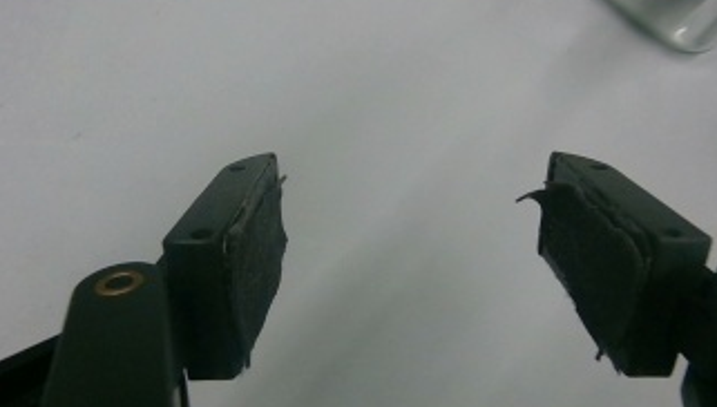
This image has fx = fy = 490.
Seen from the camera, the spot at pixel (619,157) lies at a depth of 187mm.
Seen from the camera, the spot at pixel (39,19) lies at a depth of 195mm.
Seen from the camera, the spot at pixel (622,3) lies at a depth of 206mm.
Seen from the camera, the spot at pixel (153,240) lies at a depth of 165mm.
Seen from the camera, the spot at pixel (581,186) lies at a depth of 91mm.
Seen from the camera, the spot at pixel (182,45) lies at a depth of 194mm.
